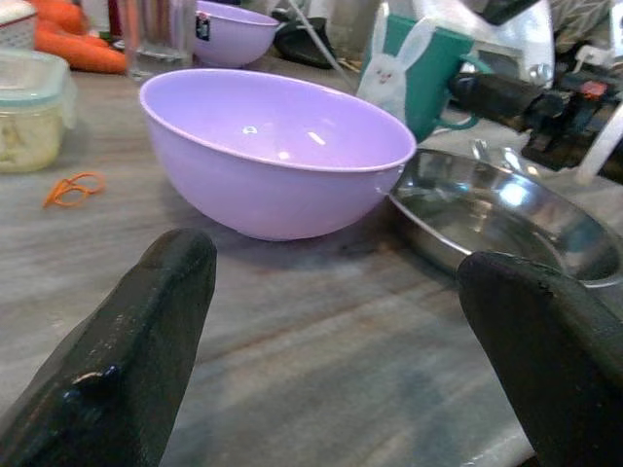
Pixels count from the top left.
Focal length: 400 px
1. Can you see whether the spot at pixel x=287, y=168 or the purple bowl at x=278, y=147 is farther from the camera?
The purple bowl at x=278, y=147.
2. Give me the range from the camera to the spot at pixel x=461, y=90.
30cm.
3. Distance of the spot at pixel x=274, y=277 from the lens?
19cm.
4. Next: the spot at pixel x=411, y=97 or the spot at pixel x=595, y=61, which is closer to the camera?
The spot at pixel x=411, y=97.
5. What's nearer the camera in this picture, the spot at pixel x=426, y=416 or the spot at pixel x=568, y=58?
The spot at pixel x=426, y=416.
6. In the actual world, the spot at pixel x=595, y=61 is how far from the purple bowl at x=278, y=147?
84cm.
